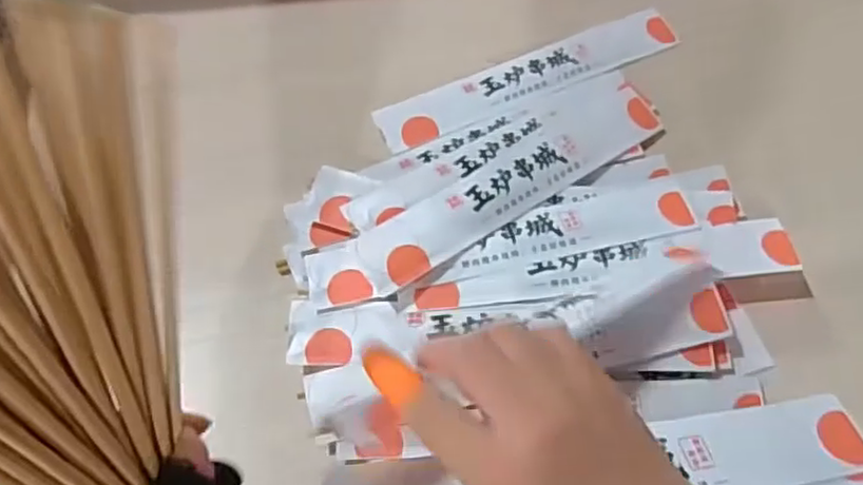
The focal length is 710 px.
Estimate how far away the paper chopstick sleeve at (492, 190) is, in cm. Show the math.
Endpoints: (367, 268), (644, 99)
True size ~ 24.4 cm
Size in the image = sqrt((644 - 367)**2 + (268 - 99)**2) = 324 px
Distance = focal length * true size / size in the image = 710 * 24.4 / 324 = 53.5 cm
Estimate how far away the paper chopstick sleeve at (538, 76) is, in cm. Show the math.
Endpoints: (381, 134), (668, 23)
True size ~ 26.8 cm
Size in the image = sqrt((668 - 381)**2 + (134 - 23)**2) = 308 px
Distance = focal length * true size / size in the image = 710 * 26.8 / 308 = 61.8 cm
